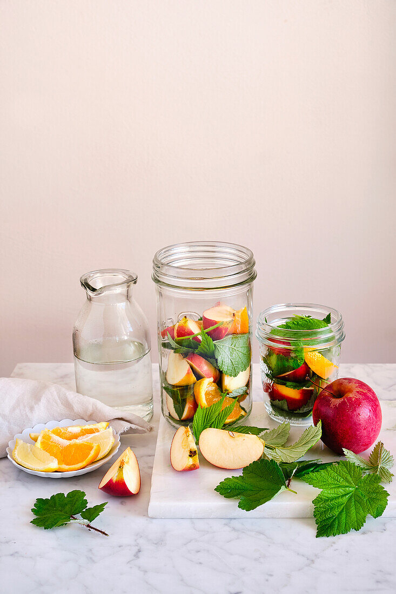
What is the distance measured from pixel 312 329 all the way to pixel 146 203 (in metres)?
0.93

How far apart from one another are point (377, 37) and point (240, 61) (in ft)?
1.28

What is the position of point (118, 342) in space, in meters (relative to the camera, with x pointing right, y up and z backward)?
(-0.13, -0.07, -0.87)

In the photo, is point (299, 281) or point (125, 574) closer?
point (125, 574)

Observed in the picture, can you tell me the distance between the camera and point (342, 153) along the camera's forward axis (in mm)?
1604

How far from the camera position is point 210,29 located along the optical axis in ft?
4.94

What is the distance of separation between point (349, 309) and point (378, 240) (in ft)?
0.77

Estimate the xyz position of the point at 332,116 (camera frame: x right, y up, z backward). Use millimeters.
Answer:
(389, 523, -1574)

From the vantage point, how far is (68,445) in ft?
2.51

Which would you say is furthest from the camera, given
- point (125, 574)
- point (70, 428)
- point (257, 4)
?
point (257, 4)

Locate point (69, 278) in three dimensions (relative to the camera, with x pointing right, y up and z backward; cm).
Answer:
(-40, 6, -168)

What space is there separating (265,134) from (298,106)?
12cm

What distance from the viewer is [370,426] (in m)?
0.74

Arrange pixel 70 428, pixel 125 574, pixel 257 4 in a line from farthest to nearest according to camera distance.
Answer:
pixel 257 4 > pixel 70 428 > pixel 125 574

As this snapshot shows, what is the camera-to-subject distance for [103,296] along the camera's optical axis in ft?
2.88

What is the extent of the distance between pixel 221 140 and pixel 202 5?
362 mm

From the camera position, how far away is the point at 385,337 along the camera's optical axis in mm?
1769

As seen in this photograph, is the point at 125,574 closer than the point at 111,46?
Yes

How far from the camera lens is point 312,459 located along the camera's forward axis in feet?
2.49

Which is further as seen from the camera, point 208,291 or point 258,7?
point 258,7

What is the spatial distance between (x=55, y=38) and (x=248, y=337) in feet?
3.70

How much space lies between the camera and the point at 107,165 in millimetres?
1593

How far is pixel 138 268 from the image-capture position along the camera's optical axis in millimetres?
1668
